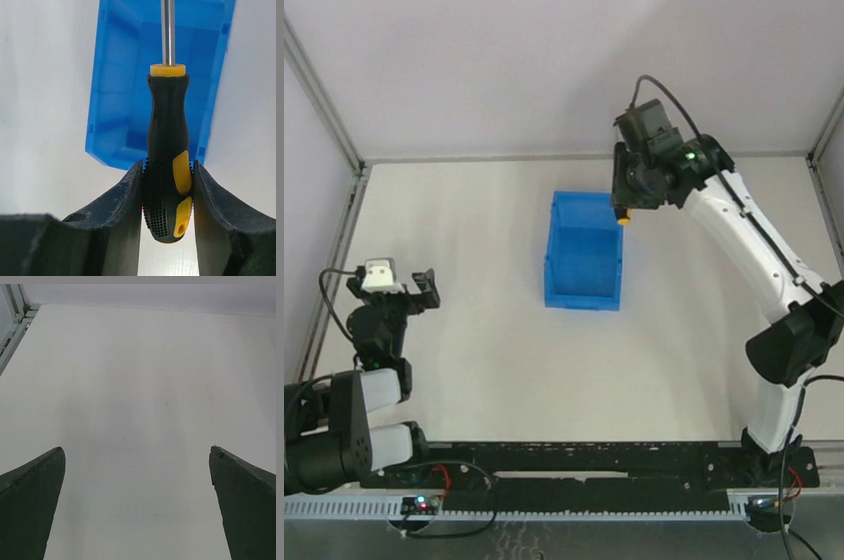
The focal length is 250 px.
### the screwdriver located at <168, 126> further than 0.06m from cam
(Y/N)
Y.

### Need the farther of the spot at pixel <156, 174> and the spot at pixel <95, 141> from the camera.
The spot at pixel <95, 141>.

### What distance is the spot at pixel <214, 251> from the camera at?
0.070m.

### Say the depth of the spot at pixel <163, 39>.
0.123m.

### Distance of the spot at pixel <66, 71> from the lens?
0.446m.

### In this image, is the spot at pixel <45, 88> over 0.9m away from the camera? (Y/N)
N.

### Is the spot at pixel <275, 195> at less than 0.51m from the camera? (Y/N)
Y.

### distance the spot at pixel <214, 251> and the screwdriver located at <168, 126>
0.065m.

